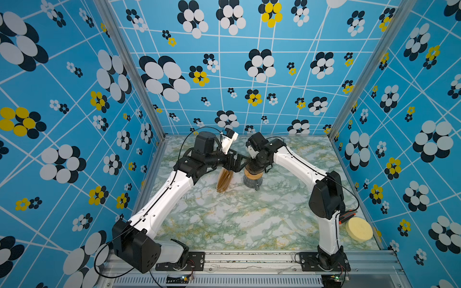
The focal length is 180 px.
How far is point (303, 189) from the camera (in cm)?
97.2
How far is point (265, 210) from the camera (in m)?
0.90
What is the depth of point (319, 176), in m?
0.53
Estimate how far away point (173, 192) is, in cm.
47.4
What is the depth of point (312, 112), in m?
1.12
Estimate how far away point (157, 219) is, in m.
0.43
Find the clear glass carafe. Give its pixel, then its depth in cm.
(256, 184), 90.1 cm
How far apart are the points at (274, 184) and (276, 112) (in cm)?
46.1
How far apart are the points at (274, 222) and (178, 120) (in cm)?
86.3
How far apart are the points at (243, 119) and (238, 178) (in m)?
0.41
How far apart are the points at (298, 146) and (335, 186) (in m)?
0.67
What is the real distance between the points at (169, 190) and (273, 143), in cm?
39.3
